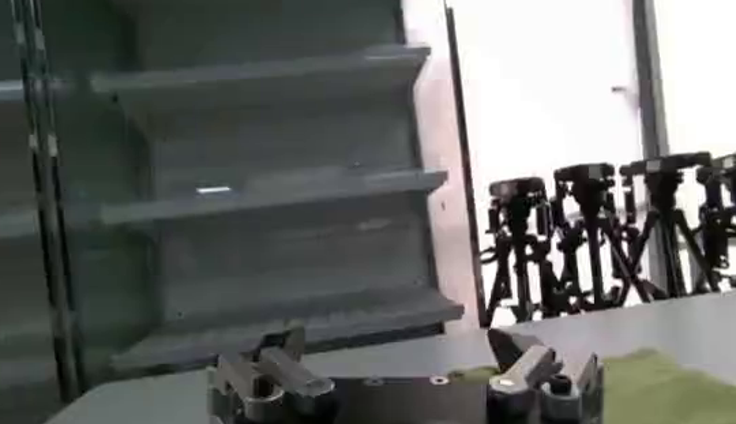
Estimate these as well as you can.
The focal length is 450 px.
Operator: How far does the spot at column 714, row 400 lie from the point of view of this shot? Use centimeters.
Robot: About 38.5cm from the camera.
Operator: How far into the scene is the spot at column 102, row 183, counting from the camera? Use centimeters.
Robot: Roughly 120.3cm from the viewpoint.
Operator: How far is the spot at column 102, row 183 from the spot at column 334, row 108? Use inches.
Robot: They're about 29.4in apart.
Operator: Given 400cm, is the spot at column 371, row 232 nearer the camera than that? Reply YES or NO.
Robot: YES
